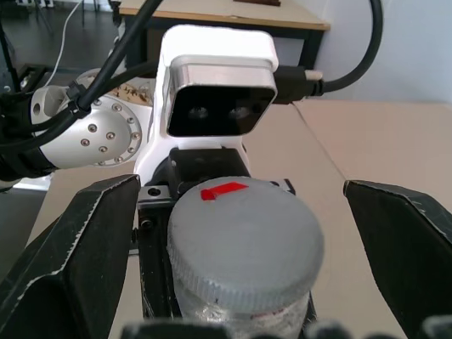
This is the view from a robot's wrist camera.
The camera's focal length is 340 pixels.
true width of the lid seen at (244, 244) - 4.4 cm
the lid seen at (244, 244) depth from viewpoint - 9.2 cm
